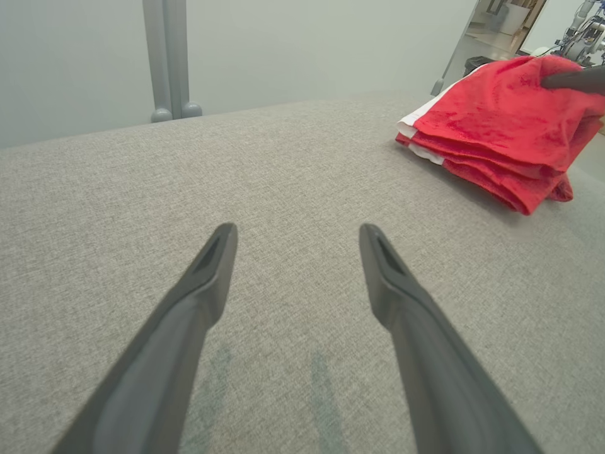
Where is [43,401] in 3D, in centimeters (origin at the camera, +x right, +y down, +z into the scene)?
(-10.6, 7.2, 11.9)

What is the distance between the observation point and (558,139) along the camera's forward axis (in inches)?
11.04

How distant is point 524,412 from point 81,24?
648 mm

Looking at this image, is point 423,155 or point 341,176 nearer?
point 341,176

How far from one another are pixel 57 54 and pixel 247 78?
348 mm

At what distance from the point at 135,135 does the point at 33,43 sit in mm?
301

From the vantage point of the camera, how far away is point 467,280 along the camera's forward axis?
21.9 cm

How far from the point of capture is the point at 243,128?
0.323 metres

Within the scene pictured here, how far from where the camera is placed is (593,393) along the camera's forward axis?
187mm

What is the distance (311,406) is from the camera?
14.1 cm

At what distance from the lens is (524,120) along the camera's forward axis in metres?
0.296

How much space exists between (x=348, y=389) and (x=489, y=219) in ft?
0.693

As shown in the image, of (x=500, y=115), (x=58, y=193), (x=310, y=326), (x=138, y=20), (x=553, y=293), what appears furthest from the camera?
(x=138, y=20)

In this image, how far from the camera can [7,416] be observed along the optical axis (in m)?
0.112

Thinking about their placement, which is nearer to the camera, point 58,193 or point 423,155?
point 58,193

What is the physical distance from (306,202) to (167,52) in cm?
47.3

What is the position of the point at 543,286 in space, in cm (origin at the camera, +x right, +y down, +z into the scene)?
(18.4, 4.5, 23.7)

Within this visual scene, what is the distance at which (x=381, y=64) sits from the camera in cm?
88.9

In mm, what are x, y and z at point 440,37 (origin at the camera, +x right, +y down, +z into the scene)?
(450, -617, 980)

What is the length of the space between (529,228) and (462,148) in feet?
0.313

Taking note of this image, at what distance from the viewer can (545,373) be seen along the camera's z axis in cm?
18.6

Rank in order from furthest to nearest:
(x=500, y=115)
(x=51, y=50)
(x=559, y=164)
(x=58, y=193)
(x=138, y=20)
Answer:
(x=138, y=20)
(x=51, y=50)
(x=500, y=115)
(x=559, y=164)
(x=58, y=193)
